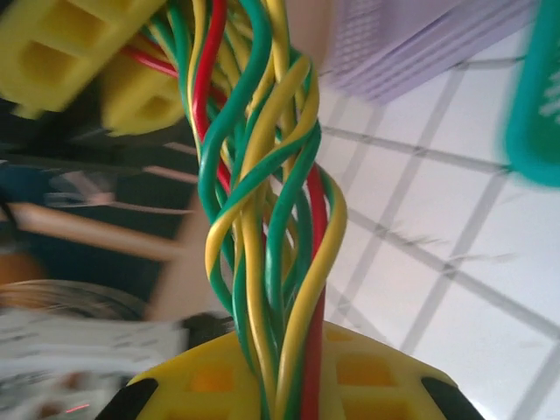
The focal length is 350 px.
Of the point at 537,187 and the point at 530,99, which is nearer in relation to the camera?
the point at 530,99

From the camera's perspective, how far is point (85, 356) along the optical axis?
1.201ft

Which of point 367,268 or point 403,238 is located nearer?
point 403,238

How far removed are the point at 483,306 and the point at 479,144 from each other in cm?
15.1

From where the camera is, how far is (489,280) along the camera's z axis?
0.284 metres

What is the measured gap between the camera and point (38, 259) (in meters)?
0.635

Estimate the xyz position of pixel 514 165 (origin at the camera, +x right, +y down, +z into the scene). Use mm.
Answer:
(130, -26, 189)

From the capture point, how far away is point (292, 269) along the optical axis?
71 millimetres

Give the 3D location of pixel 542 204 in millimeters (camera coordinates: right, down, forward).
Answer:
(205, -7, 267)

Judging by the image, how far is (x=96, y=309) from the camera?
25.85 inches

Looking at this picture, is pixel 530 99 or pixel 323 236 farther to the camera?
pixel 530 99

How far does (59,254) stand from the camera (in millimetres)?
645

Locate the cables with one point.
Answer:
[262,219]

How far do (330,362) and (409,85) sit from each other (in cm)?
42.0

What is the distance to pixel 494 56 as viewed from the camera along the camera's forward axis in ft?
1.115

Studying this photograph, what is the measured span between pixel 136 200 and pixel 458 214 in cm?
56.3

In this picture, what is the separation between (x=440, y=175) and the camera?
0.355m

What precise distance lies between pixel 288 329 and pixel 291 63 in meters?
0.052
